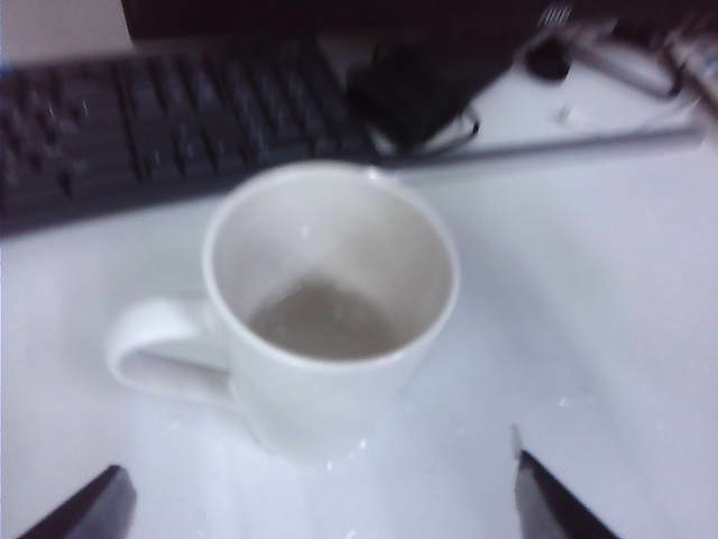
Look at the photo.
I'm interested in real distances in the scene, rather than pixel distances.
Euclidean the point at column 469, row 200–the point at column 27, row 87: 30 cm
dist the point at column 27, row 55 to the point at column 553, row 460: 44 cm
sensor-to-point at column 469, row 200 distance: 37 cm
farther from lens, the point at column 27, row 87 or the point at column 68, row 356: the point at column 27, row 87
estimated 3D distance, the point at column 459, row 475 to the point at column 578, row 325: 13 cm
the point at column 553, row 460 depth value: 27 cm
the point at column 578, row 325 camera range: 32 cm
